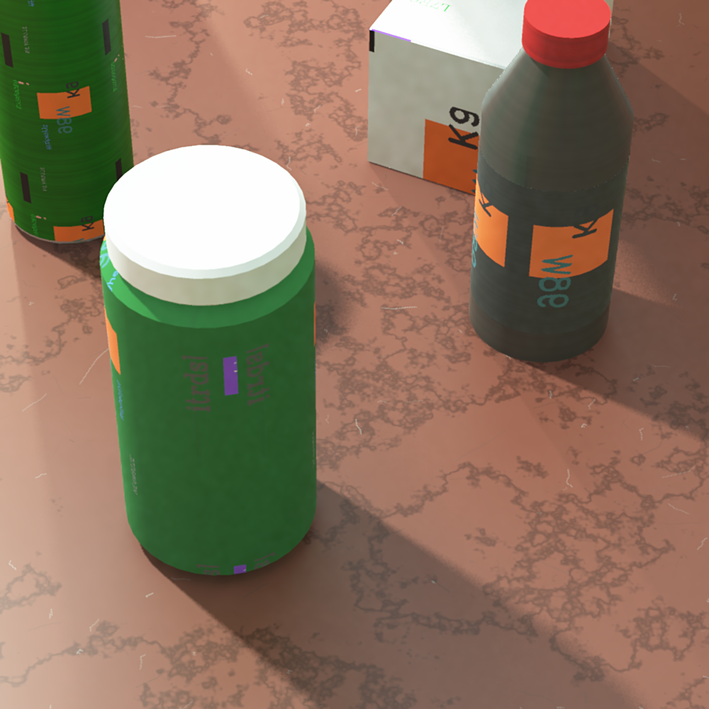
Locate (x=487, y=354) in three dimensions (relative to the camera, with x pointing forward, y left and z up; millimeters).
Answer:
(805, -51, 0)

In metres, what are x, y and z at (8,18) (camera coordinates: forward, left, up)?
(0.768, 0.127, 0.124)

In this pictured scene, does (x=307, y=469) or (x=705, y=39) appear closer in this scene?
(x=307, y=469)

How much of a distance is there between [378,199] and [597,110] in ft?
0.525

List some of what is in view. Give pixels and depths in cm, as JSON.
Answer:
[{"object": "jar", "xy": [213, 356], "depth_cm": 64.4}]

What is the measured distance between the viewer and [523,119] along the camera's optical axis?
732mm

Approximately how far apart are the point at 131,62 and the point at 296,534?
11.66 inches

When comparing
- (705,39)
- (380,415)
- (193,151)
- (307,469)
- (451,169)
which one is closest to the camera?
(193,151)

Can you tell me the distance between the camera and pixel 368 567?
73.0 cm

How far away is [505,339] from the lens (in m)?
0.800

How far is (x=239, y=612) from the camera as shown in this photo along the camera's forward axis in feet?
2.346

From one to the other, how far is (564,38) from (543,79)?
0.020 m

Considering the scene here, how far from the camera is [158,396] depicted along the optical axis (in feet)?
2.172

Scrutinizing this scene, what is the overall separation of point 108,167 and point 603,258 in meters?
0.200

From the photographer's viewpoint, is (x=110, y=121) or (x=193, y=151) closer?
(x=193, y=151)

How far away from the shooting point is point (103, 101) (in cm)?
80.3

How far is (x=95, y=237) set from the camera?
84.4 centimetres

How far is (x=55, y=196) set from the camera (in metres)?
0.825
